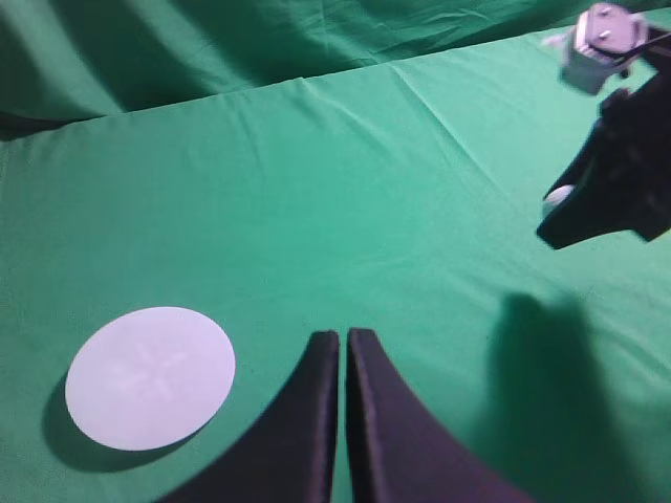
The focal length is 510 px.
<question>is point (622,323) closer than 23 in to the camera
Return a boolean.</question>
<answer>True</answer>
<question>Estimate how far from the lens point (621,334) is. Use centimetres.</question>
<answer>Looks like 40.1 cm.</answer>
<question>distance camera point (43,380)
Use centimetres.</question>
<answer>About 39.2 cm from the camera.</answer>
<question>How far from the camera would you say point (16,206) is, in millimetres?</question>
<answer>The camera is 545 mm from point (16,206).</answer>
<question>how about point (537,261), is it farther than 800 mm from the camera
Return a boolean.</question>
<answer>False</answer>
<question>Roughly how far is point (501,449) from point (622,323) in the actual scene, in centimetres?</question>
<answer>I get 15.1 cm.</answer>
